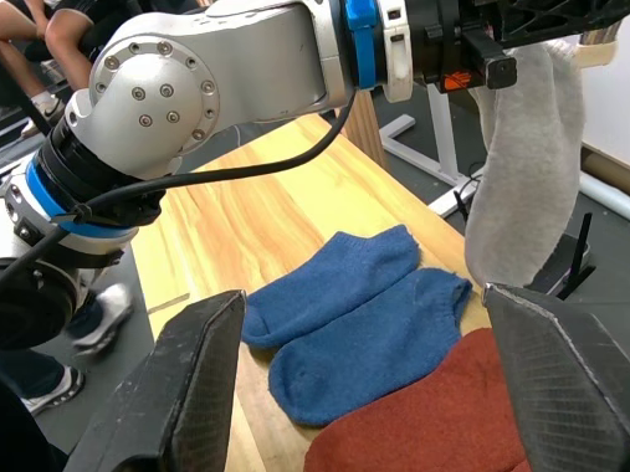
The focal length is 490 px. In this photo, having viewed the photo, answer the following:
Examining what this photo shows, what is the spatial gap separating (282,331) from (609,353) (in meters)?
0.340

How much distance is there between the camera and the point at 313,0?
8.18 inches

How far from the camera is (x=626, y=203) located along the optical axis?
3.662ft

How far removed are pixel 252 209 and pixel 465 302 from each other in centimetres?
28.1

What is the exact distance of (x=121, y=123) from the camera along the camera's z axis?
8.71 inches

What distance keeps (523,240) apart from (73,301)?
11.09 inches

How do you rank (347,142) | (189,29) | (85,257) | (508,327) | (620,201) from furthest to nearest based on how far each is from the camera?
(620,201), (347,142), (85,257), (189,29), (508,327)

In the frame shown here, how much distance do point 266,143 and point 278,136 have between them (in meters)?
0.020

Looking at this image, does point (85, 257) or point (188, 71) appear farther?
point (85, 257)

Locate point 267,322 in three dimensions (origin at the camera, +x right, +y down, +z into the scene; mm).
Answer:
(-40, 74, 416)

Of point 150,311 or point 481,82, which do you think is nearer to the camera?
point 481,82

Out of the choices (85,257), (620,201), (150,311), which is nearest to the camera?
(85,257)

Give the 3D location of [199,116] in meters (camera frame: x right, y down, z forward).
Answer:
(-0.052, -0.054, 0.224)

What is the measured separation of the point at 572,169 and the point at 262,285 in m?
0.285

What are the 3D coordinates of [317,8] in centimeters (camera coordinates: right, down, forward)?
(0.1, -9.6, 20.8)

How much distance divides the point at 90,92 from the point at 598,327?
222 millimetres

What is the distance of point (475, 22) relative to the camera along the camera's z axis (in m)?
0.210

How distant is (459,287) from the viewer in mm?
375

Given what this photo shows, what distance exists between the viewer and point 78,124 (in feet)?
0.749

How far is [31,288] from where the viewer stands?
257 mm

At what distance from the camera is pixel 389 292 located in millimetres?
403

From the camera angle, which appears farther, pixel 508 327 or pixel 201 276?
pixel 201 276

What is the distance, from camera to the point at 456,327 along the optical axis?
1.177 feet
